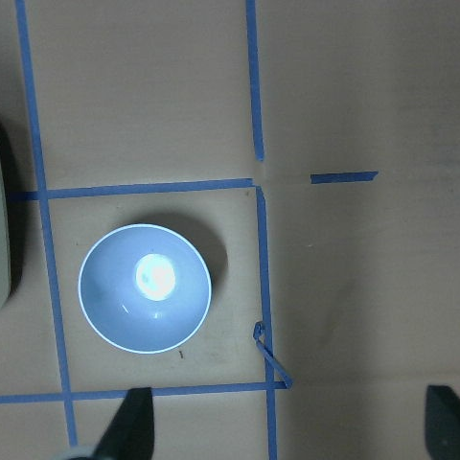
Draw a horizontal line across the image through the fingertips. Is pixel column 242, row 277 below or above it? Above
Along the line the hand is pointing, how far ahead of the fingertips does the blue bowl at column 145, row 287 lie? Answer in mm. 342 millimetres
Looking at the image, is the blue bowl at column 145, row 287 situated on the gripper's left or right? Left
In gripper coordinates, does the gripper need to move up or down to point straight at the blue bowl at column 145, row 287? Down
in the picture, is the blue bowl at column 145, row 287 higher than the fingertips Yes
